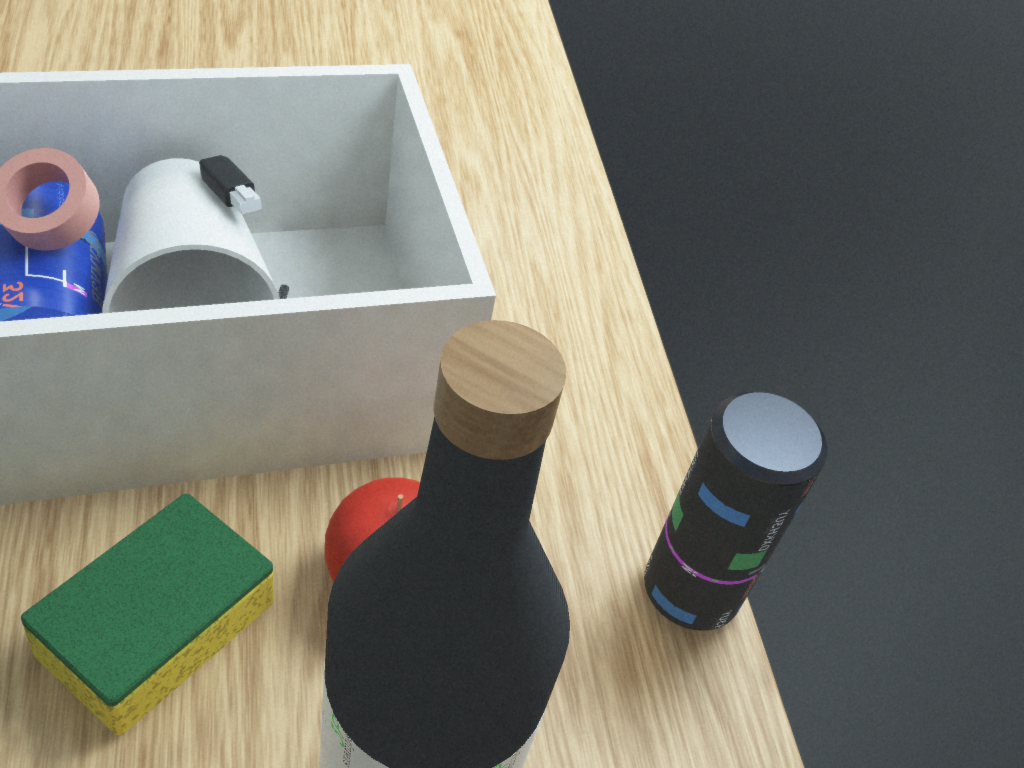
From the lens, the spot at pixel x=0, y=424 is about 517 mm away.
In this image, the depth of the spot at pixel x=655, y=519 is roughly 616 mm.
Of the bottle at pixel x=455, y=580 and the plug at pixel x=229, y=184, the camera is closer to the bottle.
